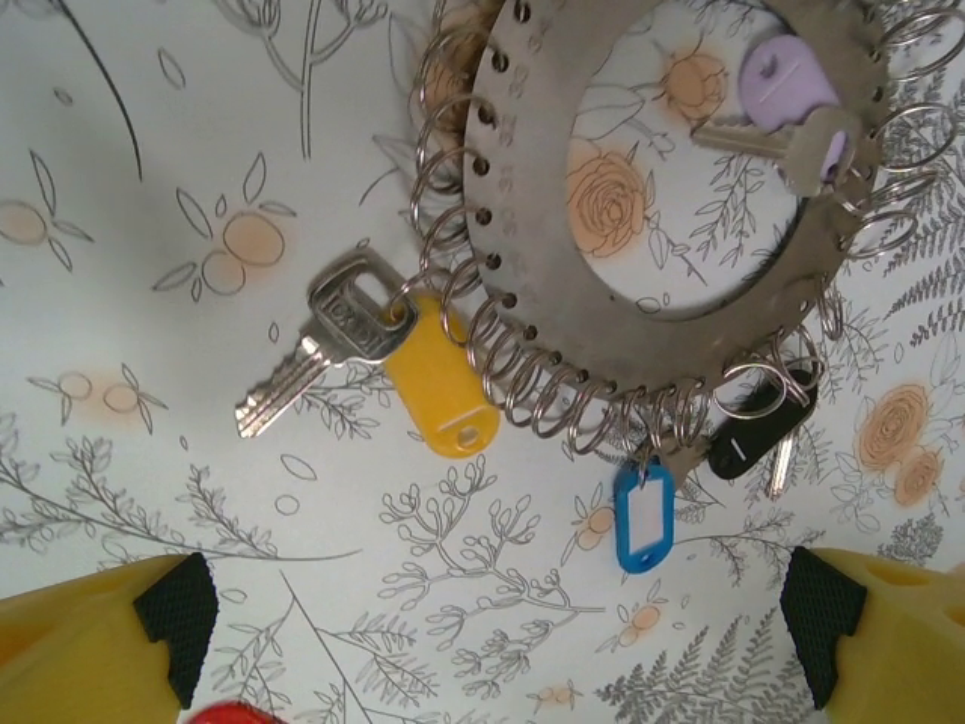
- If someone meant to list the silver key at (350, 331) and the blue tag at (638, 554) from left to right but mistakenly went right to left, which would they name first, the silver key at (350, 331) or the blue tag at (638, 554)?
= the blue tag
- Which way would a fan aimed from the yellow-tagged key at (438, 383) at the blue tag at (638, 554) push the air, left or right as seen by the camera?
= right
- Towing the blue tag at (638, 554) and the silver key at (350, 331) away from the lens together, is the silver key at (350, 331) the trailing one?
= yes
- If you cropped rows off the bottom of the photo one at a time, which of the silver key at (350, 331) or the blue tag at (638, 554) would disappear first?
= the blue tag
- Towing the blue tag at (638, 554) and the silver key at (350, 331) away from the lens together, is the blue tag at (638, 554) the trailing one?
= no
- To crop the silver key at (350, 331) out of the photo while keeping the blue tag at (638, 554), which edge should you trim from: bottom or top?
= top
